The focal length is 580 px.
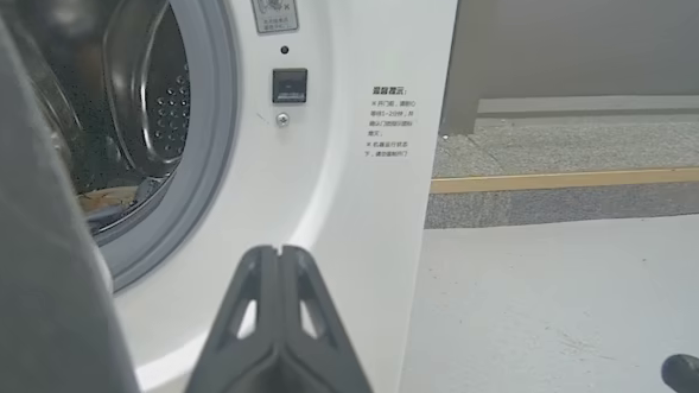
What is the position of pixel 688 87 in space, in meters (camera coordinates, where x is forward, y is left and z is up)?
(1.555, -0.863, 0.278)

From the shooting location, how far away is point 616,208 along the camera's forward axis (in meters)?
1.29

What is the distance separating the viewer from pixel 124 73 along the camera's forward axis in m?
0.68

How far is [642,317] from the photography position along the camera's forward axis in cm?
98.8

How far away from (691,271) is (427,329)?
55.2 cm

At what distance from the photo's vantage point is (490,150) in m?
1.28

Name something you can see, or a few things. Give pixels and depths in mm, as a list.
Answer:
- perforated steel drum (74, 23): 637 mm

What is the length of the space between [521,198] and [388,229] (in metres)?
0.88

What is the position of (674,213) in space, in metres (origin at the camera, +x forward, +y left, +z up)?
(1.316, -0.699, -0.037)

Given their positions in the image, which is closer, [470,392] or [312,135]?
[312,135]

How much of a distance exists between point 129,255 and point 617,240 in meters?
1.06

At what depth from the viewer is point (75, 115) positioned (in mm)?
689

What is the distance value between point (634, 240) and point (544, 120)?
0.39m

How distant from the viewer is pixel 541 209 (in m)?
1.27

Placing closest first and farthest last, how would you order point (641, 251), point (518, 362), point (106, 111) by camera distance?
point (106, 111) → point (518, 362) → point (641, 251)

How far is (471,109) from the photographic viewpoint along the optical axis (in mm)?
1357

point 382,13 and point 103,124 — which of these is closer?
point 382,13

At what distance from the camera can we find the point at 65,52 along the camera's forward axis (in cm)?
65.1
